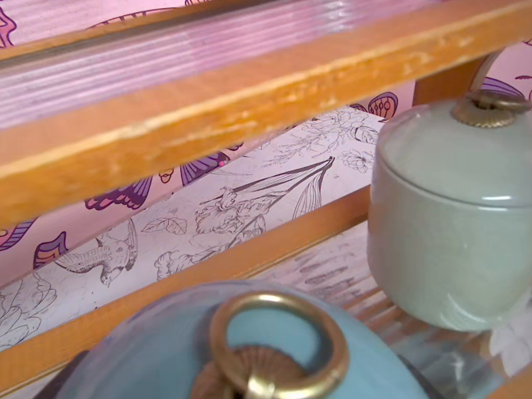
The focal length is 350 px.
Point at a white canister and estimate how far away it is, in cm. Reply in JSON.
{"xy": [478, 168], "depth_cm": 12.9}
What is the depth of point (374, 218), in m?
0.167
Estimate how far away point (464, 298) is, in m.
0.148
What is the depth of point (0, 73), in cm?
10.7
